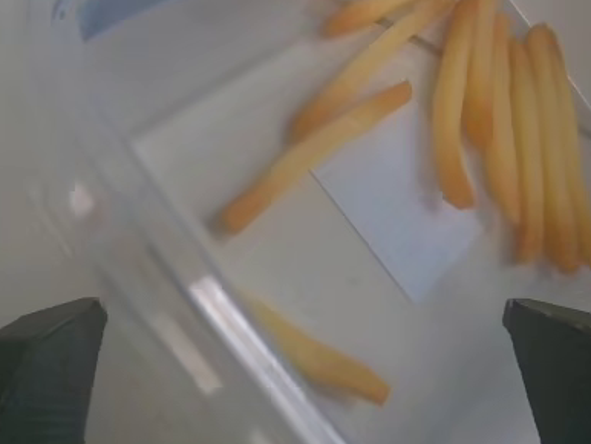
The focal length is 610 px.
Is distance camera to the box at pixel (365,204) smaller than 80 mm?
a: Yes
b: No
b
Tell me how far into the scene point (81,345) sits, measured from the camera.
a: 170 mm
b: 86 mm
b
How far from the camera would you say point (415,163) is?
a: 177 mm
b: 86 mm
a
Please identify which of point (487,225) and point (424,371) is nearest the camera.
a: point (424,371)
b: point (487,225)
a
Work out how far point (256,84) is from the camera's viewpoint.
a: 254 mm
b: 160 mm
b
the depth at point (530,359)?
a: 792 mm
b: 189 mm
c: 387 mm
d: 92 mm
d
How far off is point (467,121) from whoever took this picture?
a: 188 mm
b: 413 mm
a
What is the Euclidean distance between point (467,121) and point (424,371)?
a: 231 mm
b: 134 mm
c: 78 mm
d: 45 mm
c
